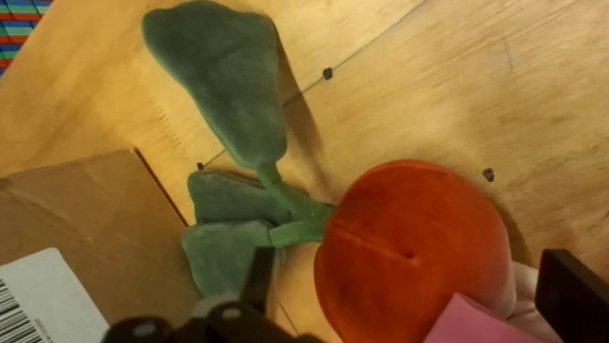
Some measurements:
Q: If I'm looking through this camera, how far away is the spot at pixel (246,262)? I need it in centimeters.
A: 25.7 centimeters
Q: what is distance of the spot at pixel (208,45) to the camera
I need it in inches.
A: 8.1 inches
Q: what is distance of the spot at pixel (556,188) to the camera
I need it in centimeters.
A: 19.5 centimeters
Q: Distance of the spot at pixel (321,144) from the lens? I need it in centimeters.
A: 24.4 centimeters
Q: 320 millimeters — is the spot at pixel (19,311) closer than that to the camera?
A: yes
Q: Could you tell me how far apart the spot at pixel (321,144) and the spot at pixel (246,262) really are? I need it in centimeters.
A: 7.4 centimeters
